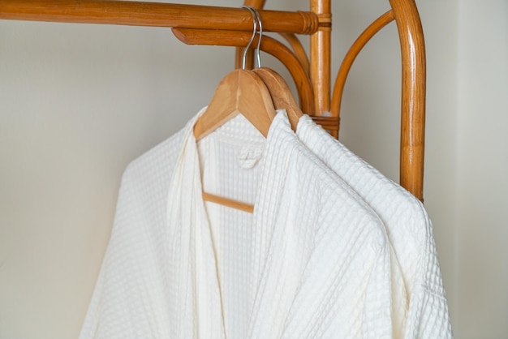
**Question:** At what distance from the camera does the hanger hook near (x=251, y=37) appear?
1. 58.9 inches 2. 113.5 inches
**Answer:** 1.

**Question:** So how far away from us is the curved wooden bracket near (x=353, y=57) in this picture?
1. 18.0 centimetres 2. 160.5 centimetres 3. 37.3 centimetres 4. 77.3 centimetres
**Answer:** 2.

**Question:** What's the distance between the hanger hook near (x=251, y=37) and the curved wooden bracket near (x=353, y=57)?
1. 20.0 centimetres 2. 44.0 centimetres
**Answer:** 1.

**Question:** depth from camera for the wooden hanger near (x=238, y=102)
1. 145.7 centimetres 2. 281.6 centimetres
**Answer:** 1.

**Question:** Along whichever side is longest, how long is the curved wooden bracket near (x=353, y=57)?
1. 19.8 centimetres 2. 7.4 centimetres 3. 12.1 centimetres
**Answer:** 1.

